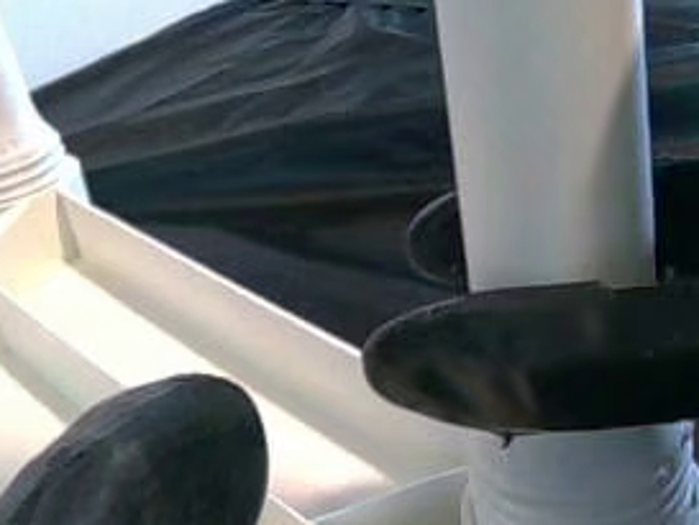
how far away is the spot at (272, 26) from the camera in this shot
68.0cm
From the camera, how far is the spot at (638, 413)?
17.3cm
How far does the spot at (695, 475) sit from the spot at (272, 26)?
53.0cm
